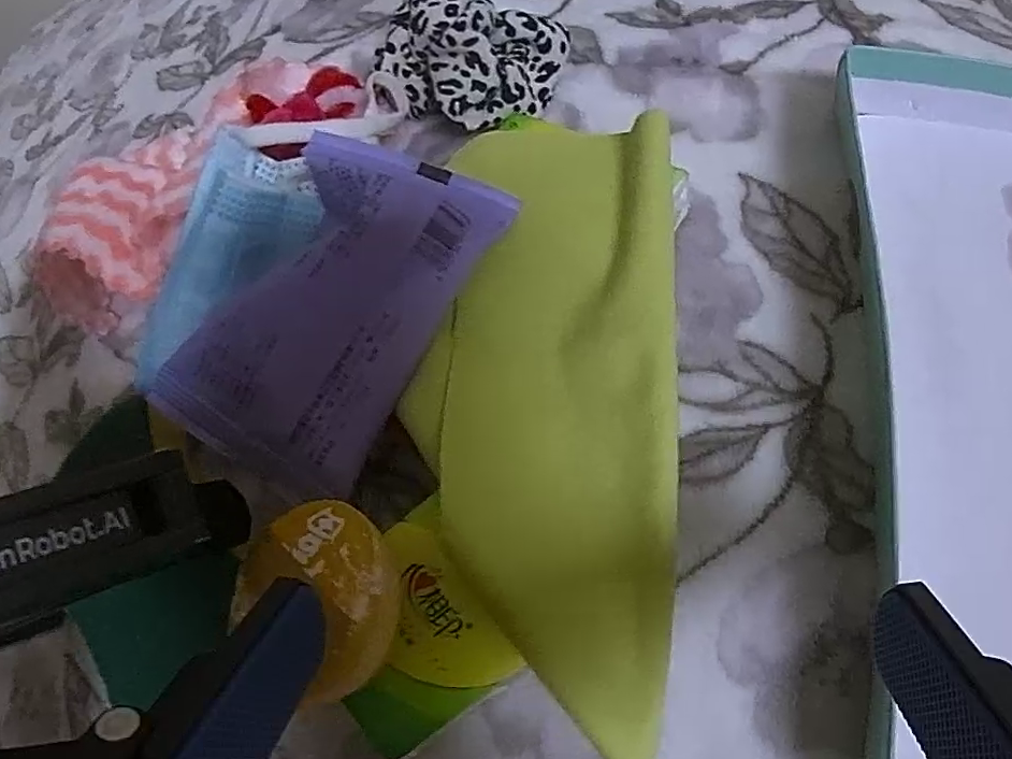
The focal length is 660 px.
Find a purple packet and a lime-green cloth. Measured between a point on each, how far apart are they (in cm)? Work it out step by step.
Purple packet: at (291, 376), depth ~ 14.7 cm
Lime-green cloth: at (541, 401), depth ~ 15.8 cm
Difference across the image ~ 6.0 cm
Depth difference = 15.8 - 14.7 = 1.1 cm
Total distance = sqrt(difference across the image**2 + depth difference**2) = sqrt(6.0**2 + 1.1**2) = 6.1 cm
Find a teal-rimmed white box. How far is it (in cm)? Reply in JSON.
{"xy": [900, 86], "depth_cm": 18.6}
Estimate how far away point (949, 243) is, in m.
0.178
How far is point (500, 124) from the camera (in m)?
0.212
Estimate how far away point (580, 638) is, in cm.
13.2
